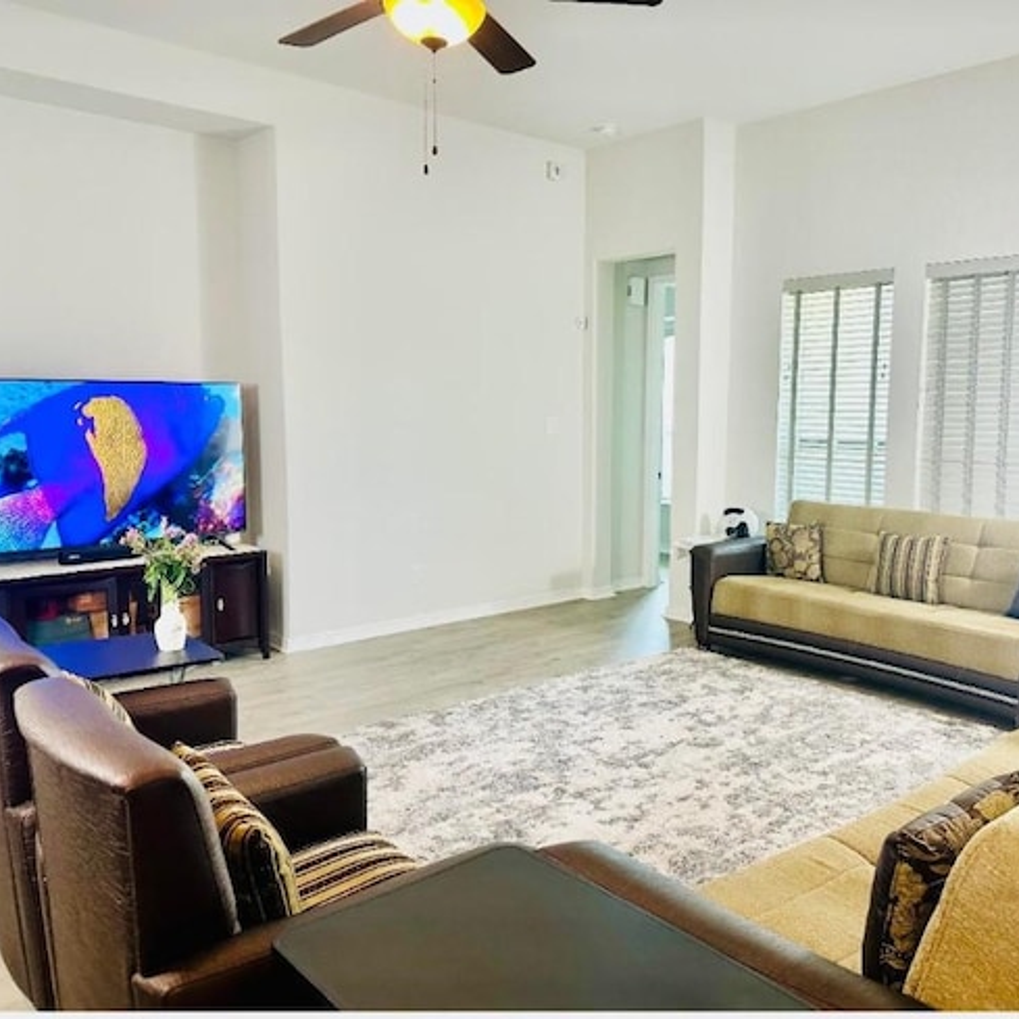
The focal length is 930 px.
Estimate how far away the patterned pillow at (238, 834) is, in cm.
155.9
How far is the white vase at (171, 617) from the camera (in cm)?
364.3
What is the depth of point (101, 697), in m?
1.932
